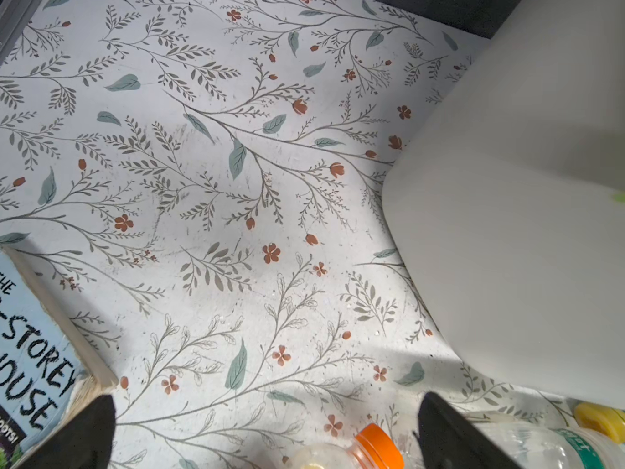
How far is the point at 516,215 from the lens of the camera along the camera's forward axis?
17.3 centimetres

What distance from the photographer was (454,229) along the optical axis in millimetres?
216

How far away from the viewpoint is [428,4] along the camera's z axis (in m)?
0.425

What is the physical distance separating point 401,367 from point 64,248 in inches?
11.48

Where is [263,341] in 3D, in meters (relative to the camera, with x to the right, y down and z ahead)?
(-0.041, 0.081, 0.245)

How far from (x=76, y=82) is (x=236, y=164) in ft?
0.551

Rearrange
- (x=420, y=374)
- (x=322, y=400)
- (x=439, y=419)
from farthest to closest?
(x=420, y=374) → (x=322, y=400) → (x=439, y=419)

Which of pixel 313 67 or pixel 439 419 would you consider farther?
pixel 313 67

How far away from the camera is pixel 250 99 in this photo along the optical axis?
307mm

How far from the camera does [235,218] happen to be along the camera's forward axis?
26.7cm

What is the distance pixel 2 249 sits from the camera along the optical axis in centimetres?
18.9

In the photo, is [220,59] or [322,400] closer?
[322,400]

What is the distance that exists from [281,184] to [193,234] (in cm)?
9.2

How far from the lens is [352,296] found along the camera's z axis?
10.93 inches

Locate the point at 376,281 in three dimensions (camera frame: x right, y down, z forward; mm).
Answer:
(55, 40, 288)

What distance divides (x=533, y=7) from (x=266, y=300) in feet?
0.730

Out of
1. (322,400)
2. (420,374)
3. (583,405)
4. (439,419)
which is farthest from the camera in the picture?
(583,405)

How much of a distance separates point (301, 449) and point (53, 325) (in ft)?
0.637

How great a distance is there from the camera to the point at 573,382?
0.193m

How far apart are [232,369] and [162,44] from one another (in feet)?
0.991

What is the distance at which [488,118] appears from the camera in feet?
0.565

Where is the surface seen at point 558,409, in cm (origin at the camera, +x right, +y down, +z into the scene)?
(20.9, 14.2, 30.3)

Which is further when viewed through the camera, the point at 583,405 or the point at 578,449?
the point at 583,405
